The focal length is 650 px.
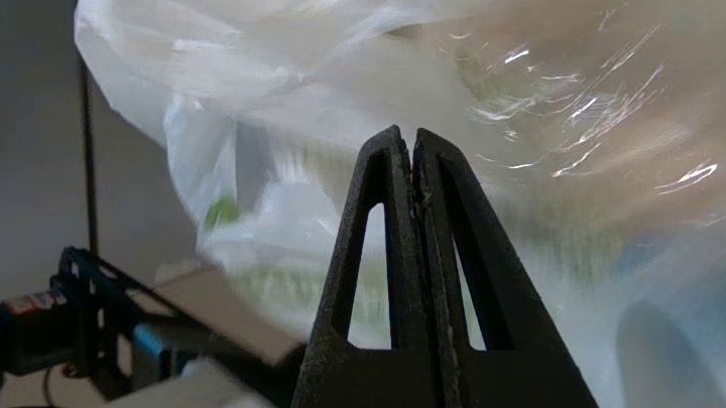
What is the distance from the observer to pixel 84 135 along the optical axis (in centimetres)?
88.8

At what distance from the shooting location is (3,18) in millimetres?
753

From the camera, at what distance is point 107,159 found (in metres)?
0.93

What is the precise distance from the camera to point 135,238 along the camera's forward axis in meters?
1.02

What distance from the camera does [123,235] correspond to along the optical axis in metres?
1.00
